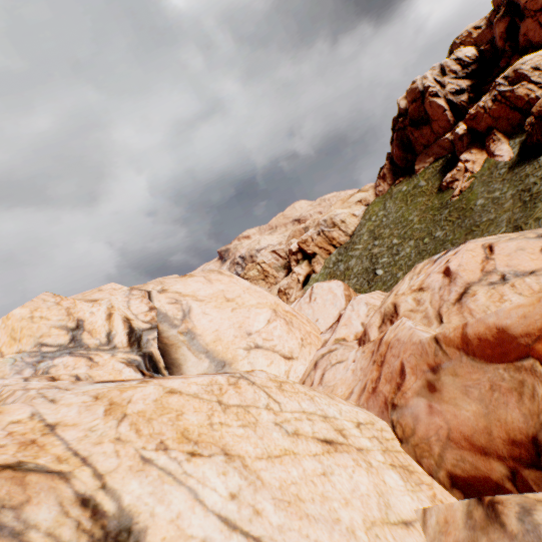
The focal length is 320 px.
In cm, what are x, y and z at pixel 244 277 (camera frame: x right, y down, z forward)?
(-515, 124, 6604)

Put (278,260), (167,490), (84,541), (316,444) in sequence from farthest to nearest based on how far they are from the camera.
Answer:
(278,260), (316,444), (167,490), (84,541)

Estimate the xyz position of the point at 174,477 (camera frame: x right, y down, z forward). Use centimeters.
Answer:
(-131, 283, 444)

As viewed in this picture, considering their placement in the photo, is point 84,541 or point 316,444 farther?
point 316,444

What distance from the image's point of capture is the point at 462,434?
6188 millimetres

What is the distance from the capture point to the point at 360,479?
233 inches

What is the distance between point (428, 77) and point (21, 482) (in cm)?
5937

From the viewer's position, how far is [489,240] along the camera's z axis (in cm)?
1049

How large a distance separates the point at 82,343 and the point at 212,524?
8.09 metres

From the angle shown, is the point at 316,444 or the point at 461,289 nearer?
the point at 316,444

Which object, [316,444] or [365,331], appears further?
[365,331]

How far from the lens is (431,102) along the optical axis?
45475 millimetres

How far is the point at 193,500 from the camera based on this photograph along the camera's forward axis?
4181 mm

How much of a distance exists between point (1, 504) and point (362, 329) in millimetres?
13587

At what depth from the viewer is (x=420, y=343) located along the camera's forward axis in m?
7.93

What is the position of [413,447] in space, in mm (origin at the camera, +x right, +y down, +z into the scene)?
(3208, 3956, 7023)

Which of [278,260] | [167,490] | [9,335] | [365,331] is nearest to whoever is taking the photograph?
[167,490]

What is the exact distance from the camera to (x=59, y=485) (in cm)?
361

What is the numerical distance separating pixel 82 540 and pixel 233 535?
65.4 inches

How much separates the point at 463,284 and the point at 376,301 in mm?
6292

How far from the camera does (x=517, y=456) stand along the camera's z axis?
5.38 metres

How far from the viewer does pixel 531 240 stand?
370 inches

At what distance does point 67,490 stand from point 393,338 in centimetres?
858
